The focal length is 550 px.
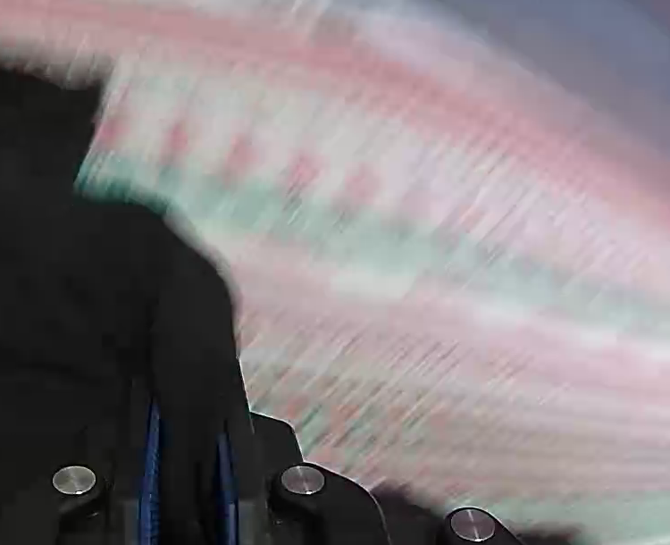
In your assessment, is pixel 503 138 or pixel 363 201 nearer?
pixel 363 201

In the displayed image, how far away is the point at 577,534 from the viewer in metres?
0.194

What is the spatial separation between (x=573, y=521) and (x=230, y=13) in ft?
1.055

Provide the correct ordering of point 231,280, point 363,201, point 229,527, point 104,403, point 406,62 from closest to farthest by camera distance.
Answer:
point 229,527
point 104,403
point 231,280
point 363,201
point 406,62

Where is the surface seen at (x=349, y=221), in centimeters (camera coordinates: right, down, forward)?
(0.7, -2.2, 23.7)

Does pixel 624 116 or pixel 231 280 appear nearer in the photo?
pixel 231 280

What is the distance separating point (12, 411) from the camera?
0.436ft

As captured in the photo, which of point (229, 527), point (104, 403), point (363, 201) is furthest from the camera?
point (363, 201)

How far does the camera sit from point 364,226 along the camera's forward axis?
0.783ft

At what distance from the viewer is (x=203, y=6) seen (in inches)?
11.72

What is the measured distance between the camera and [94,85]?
221 mm

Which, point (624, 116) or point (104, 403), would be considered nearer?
point (104, 403)

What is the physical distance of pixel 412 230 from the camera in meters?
0.252

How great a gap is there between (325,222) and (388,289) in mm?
39

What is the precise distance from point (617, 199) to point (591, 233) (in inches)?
2.88

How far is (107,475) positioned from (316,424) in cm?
10.4

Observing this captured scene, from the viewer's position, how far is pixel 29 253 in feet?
0.519

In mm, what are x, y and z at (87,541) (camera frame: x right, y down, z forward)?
(-32, 39, 65)

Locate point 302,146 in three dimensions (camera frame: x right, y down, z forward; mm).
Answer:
(-14, -59, 253)

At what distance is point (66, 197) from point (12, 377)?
6.9cm

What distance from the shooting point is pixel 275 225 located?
8.56 inches

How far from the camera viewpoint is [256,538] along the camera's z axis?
0.072 metres

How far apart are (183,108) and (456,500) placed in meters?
0.199
